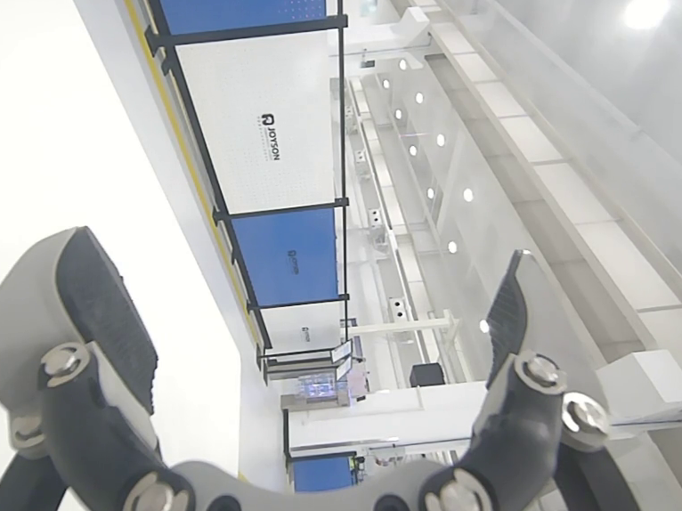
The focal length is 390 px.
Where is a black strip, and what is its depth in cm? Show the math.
Pixel: (328, 23)
Opposite edges: (159, 43), (347, 20)
Span in the image = √((347 − 159)² + (43 − 20)²) = 189 px
Physical span ≈ 85.4 cm
Depth = focal length × physical span ÷ span in the image = 390 × 85.4 ÷ 189 = 176.2 cm
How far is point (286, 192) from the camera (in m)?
2.280
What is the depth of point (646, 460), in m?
3.041
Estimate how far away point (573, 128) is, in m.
3.945
